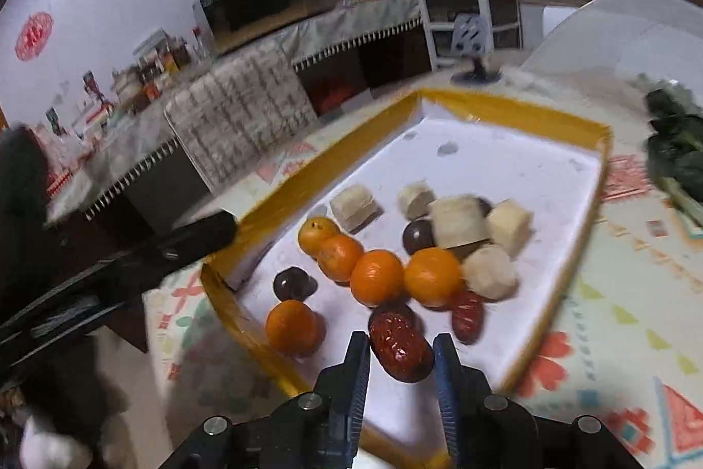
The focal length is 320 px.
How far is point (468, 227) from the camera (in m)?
0.184
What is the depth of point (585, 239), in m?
0.207
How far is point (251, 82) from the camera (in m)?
0.736
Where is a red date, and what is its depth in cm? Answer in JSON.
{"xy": [466, 310], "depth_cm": 17.4}
